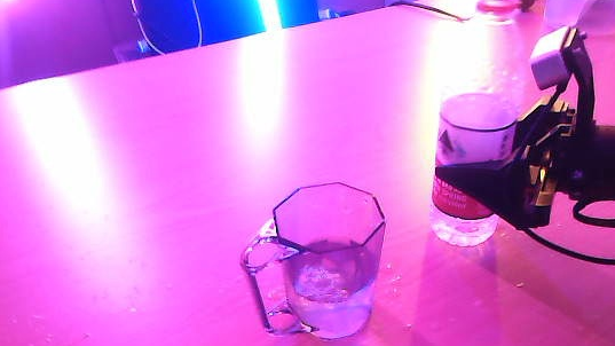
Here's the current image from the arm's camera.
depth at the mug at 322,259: 35.5 centimeters
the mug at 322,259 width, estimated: 9.8 centimeters
